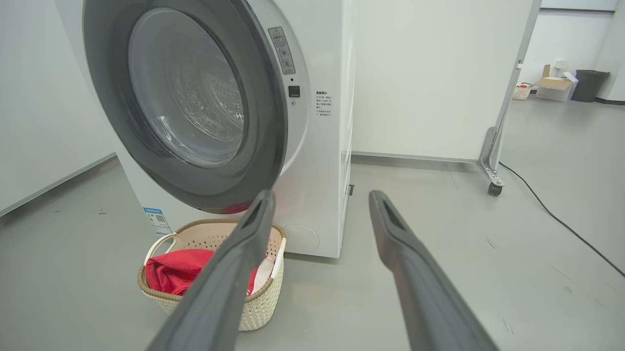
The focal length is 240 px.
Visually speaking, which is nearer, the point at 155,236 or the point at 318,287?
the point at 318,287

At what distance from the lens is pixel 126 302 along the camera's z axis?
0.551m

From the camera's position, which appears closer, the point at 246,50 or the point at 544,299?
the point at 246,50

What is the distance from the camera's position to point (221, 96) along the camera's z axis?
1.677 feet

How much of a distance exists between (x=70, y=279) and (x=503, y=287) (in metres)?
1.113

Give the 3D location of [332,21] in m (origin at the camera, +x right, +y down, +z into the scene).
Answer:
(0.031, -0.230, 0.360)

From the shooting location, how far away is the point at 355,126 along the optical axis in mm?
1040

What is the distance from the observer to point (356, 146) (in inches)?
42.85

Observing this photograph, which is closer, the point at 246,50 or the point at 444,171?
the point at 246,50

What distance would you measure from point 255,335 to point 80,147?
3.701 feet

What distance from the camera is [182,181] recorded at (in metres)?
0.539

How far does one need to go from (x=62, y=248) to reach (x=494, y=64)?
1545 millimetres

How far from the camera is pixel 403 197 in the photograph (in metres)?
0.906

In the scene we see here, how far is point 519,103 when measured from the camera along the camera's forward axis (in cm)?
218.5

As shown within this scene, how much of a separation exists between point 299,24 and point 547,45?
125.65 inches

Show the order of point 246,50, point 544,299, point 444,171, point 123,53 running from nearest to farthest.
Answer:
point 246,50, point 123,53, point 544,299, point 444,171

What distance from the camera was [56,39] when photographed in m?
0.885

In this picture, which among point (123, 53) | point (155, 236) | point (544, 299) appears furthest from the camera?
point (155, 236)

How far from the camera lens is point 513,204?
849 mm

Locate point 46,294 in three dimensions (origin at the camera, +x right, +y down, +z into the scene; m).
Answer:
(-0.675, 0.309, 0.569)

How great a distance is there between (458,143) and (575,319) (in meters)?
0.673

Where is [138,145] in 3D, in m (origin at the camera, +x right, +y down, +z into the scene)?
(-0.384, -0.064, 0.527)

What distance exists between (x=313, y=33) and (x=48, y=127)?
1150mm
